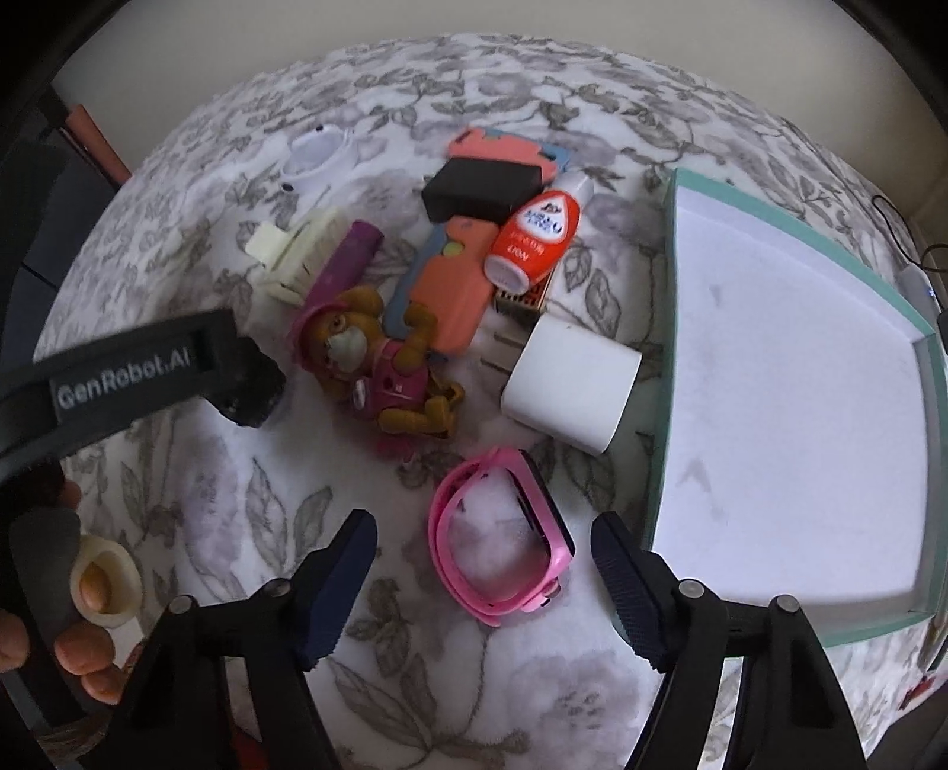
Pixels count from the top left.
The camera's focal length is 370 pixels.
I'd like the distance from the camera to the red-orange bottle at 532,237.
Close to 13.3 cm.
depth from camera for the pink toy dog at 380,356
Estimated at 13.7 cm.
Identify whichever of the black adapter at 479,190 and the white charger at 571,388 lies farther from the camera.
The black adapter is the farther one.
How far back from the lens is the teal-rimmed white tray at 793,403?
Estimated at 13.8 cm.
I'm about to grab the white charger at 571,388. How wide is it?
4.2 cm
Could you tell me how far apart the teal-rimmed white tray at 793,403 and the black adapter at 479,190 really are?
It's about 19.3 cm.
